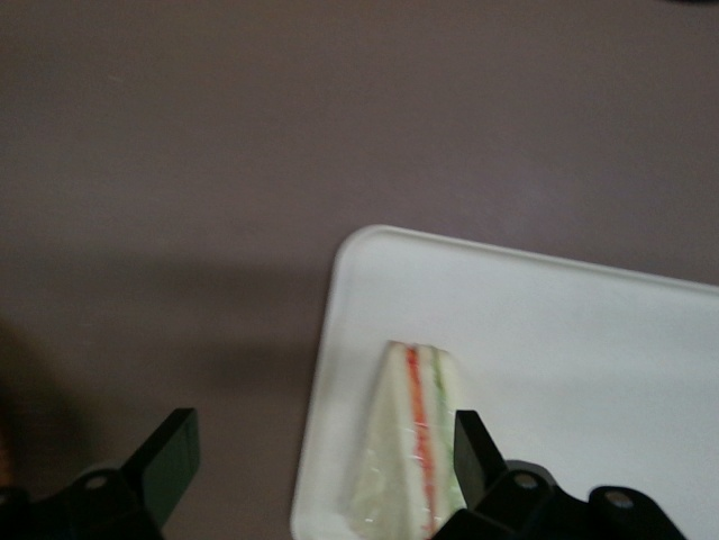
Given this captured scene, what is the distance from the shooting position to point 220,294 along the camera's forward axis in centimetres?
33.3

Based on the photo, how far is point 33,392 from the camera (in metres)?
0.336

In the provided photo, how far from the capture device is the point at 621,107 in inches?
12.88

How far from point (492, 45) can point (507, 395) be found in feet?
0.876

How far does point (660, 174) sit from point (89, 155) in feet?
1.417

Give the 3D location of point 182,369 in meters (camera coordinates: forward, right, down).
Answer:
(0.338, -0.140, 0.073)

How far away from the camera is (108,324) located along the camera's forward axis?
1.093 feet

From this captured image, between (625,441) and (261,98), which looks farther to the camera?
(625,441)

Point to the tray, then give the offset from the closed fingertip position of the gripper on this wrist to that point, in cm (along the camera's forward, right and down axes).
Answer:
(563,371), offset (18.0, 17.1, 2.3)

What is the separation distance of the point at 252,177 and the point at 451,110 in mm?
157

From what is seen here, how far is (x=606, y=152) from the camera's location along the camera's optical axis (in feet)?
1.081

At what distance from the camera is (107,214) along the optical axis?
1.071 feet

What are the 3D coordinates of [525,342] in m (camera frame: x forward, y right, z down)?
(0.341, 0.127, 0.052)

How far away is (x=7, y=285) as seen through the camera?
0.329 meters

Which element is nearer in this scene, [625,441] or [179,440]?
[179,440]

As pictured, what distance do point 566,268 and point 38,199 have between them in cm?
40.4

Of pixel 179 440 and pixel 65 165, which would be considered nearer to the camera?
pixel 179 440

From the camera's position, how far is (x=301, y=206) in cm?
32.9
